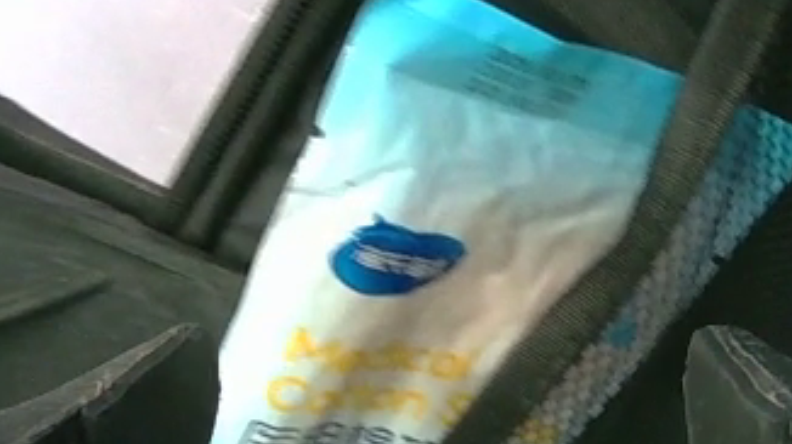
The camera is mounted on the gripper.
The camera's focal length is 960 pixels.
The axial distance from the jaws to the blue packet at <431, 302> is 0.8 inches.
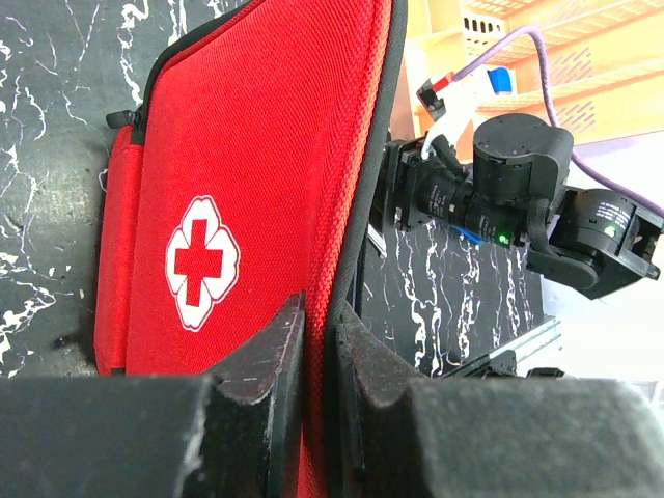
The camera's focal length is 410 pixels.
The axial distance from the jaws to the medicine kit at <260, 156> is 2.2 inches.
